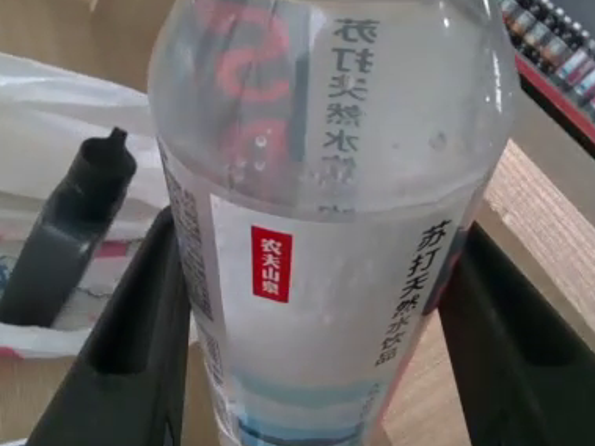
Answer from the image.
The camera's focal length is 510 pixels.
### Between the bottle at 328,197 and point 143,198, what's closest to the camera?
the bottle at 328,197

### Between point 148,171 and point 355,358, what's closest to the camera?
point 355,358

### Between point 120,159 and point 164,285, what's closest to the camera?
point 164,285

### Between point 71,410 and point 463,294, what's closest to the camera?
point 71,410

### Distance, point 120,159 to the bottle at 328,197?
about 9.3 in

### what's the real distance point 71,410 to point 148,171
about 14.6 in

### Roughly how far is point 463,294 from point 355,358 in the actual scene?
about 1.0 in

